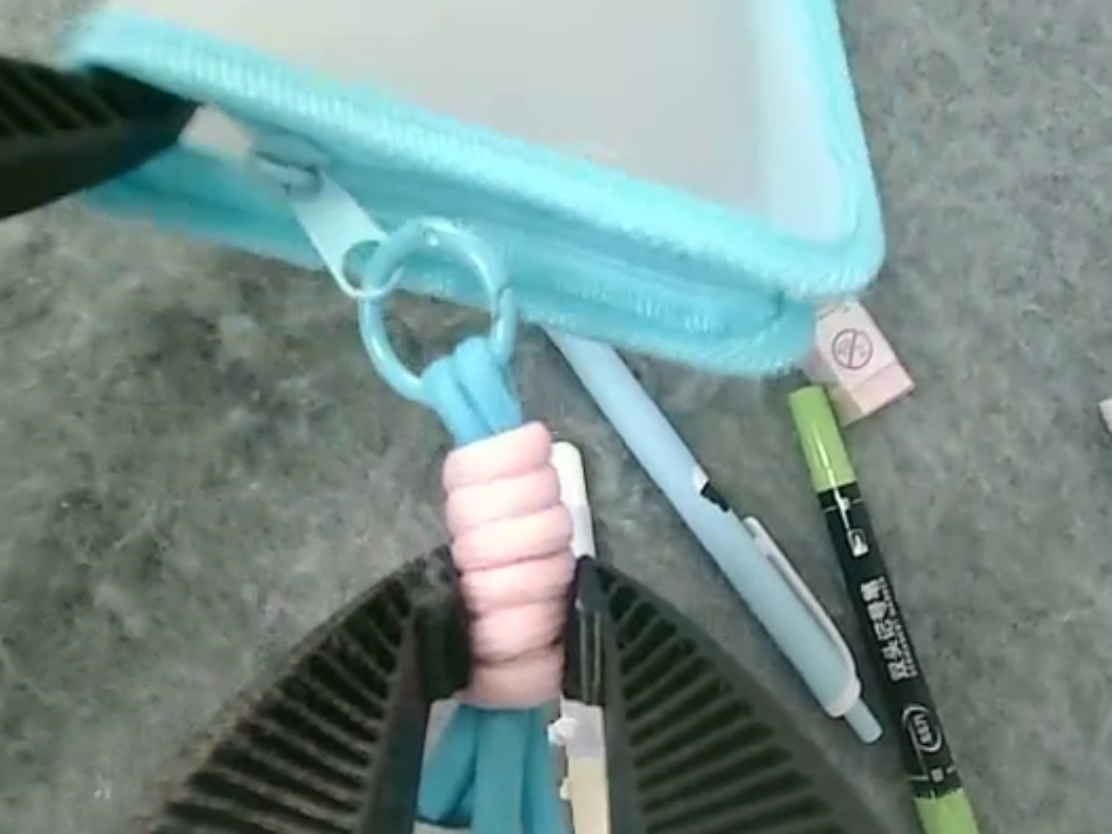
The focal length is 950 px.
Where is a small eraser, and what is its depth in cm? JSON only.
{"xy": [856, 361], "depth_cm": 24.5}
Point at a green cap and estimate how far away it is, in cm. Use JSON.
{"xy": [813, 413], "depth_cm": 23.8}
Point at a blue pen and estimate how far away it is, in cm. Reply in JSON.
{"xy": [803, 632], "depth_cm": 22.3}
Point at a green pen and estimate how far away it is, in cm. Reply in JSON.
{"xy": [925, 750], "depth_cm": 22.2}
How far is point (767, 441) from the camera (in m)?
0.240
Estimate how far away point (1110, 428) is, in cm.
25.1
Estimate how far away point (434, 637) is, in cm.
12.1
